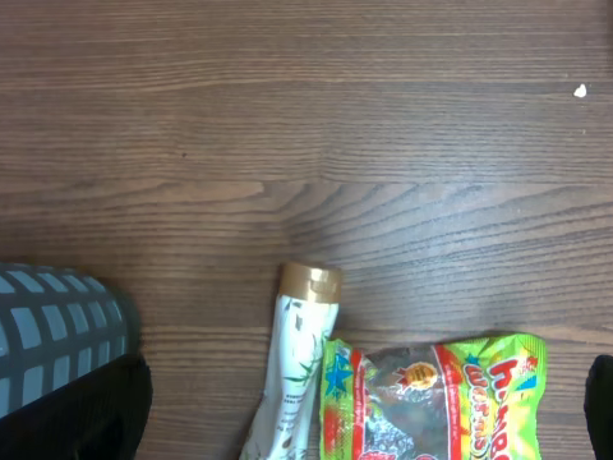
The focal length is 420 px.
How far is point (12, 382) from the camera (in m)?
0.196
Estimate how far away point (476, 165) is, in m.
0.359
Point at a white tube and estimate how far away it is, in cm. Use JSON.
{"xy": [312, 285], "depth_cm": 30.1}
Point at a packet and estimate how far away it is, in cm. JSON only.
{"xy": [431, 401], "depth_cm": 30.6}
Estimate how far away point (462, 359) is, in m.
0.319
